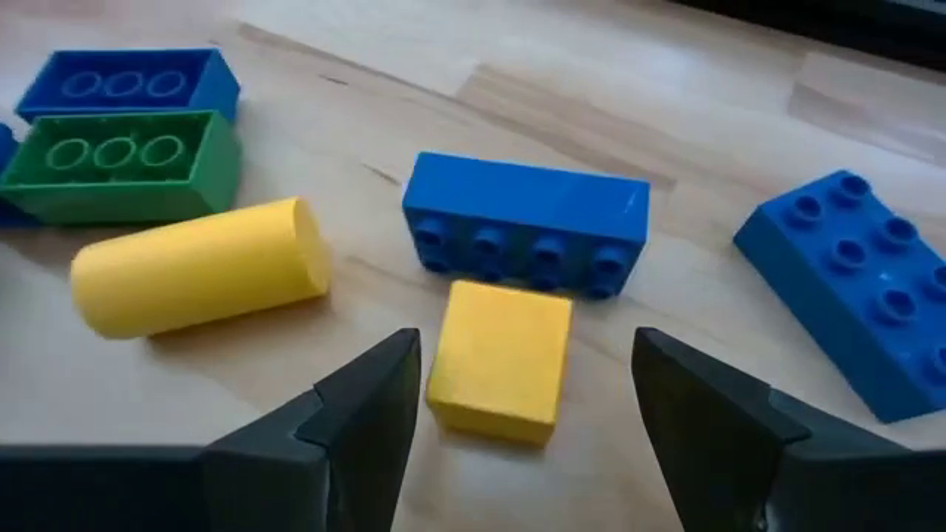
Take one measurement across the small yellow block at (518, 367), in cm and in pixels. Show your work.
True size ≈ 3.0 cm
Edges: (436, 353), (565, 375)
Size in pixels = sqrt((565 - 436)^2 + (375 - 353)^2) = 131 px
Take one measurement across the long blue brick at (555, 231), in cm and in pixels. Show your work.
True size ≈ 6.4 cm
Edges: (403, 211), (645, 243)
Size in pixels = sqrt((645 - 403)^2 + (243 - 211)^2) = 244 px
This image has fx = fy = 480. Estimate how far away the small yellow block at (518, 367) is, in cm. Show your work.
Distance = focal length * true size / size in pixels = 480 * 3.0 / 131 = 11.0 cm
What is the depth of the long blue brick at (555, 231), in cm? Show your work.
Distance = focal length * true size / size in pixels = 480 * 6.4 / 244 = 12.6 cm
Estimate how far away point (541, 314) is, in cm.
11.5
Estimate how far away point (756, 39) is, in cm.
19.8
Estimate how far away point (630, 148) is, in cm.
17.5
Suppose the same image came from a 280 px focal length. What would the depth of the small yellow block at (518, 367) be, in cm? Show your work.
Distance = focal length * true size / size in pixels = 280 * 3.0 / 131 = 6.4 cm
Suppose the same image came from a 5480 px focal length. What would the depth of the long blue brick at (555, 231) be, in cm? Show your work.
Distance = focal length * true size / size in pixels = 5480 * 6.4 / 244 = 143.7 cm
